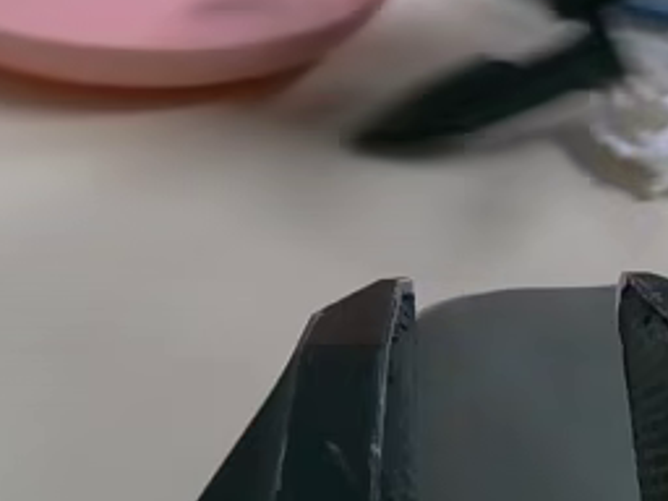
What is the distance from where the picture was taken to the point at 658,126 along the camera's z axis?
31.3 cm

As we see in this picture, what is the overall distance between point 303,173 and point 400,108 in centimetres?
4.1

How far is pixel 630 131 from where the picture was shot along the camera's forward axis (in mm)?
313

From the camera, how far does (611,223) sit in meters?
0.292

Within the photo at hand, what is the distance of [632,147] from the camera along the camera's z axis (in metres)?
0.310

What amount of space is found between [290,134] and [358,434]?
0.243 m

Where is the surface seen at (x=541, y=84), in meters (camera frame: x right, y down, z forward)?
(0.061, -0.048, 0.295)

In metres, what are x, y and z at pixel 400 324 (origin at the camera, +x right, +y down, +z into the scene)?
(0.006, 0.006, 0.086)

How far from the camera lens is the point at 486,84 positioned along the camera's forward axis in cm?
29.8

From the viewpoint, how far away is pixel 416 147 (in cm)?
31.1

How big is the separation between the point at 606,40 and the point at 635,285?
21.4 cm

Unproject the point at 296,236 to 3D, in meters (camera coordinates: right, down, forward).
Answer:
(-0.009, -0.004, 0.272)

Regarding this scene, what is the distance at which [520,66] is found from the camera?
0.297 metres

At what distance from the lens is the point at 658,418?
8.3cm

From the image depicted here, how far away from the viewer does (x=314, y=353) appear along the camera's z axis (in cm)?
7.9

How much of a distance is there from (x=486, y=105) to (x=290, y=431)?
0.239 m
